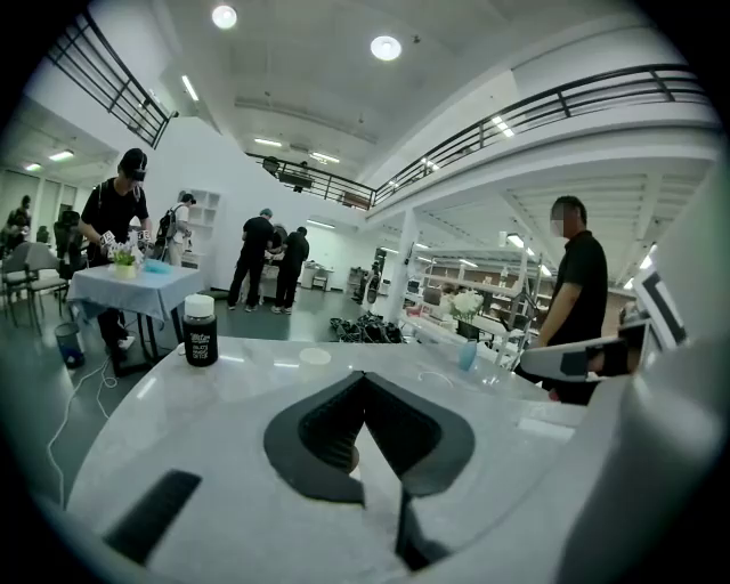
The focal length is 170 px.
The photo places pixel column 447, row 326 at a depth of 310 cm.
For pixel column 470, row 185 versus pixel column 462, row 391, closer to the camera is pixel column 462, row 391.
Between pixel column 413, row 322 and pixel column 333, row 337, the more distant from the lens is pixel column 413, row 322.
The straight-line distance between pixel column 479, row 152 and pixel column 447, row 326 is 288 cm.
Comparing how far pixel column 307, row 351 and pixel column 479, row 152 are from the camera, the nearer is pixel column 307, row 351.
